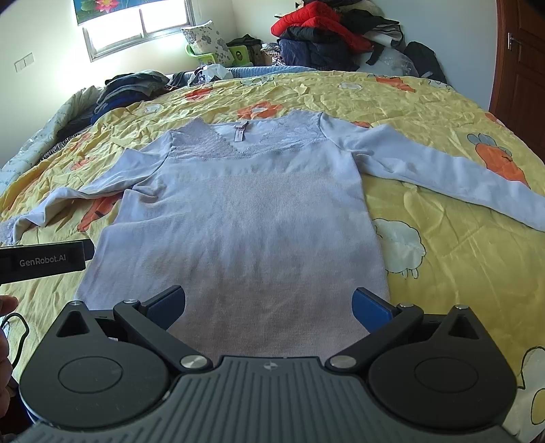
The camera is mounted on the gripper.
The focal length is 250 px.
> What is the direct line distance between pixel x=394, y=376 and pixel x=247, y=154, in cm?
32.5 centimetres
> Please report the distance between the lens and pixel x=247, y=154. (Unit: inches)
13.3 inches
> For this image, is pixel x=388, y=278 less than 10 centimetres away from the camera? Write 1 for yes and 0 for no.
0
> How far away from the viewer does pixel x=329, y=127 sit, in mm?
364 millimetres
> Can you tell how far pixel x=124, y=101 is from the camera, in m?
0.720 metres
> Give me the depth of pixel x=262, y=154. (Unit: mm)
329 millimetres
